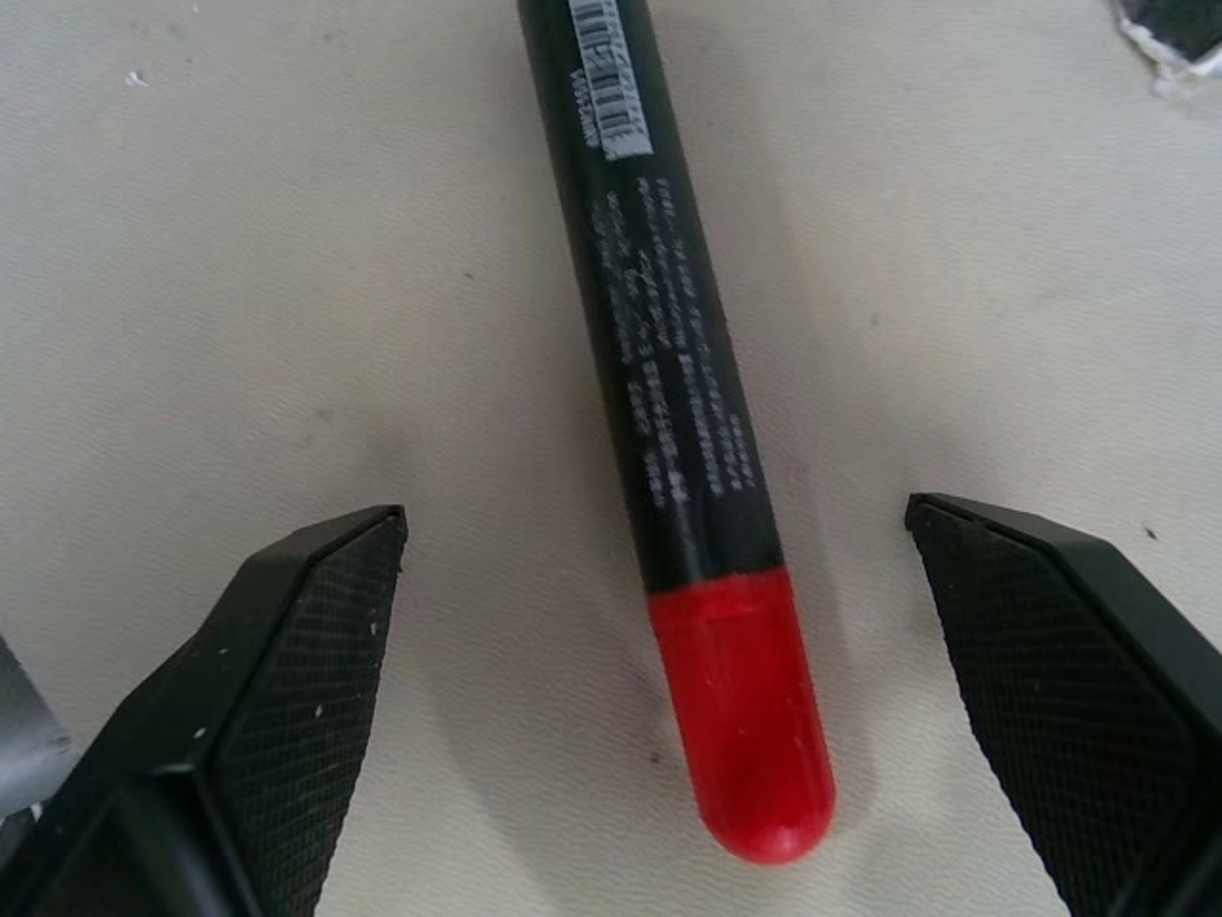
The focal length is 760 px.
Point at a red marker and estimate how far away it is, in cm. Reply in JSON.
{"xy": [669, 400], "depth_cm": 9.1}
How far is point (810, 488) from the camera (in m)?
0.11
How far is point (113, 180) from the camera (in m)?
0.12
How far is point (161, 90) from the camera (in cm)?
12.0
